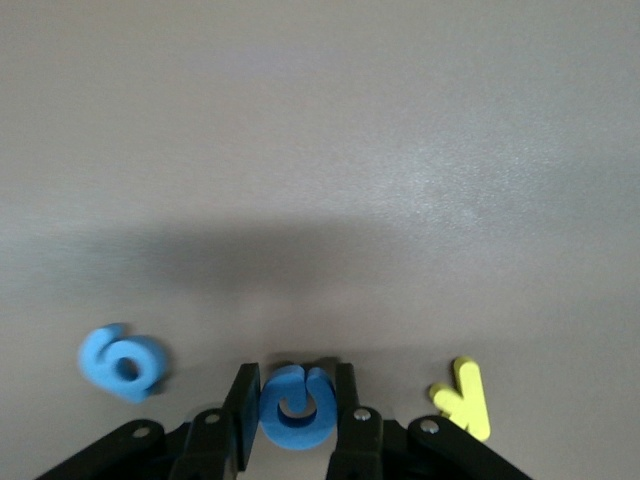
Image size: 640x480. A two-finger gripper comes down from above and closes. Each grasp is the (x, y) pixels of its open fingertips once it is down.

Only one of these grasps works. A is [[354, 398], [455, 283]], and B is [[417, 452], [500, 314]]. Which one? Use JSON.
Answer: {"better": "B", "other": "misses"}

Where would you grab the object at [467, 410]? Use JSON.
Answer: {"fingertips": [[422, 430], [507, 362]]}

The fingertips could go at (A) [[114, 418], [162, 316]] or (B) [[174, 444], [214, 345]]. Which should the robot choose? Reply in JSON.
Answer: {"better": "A", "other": "misses"}

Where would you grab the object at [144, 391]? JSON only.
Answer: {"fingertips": [[102, 408], [146, 312]]}

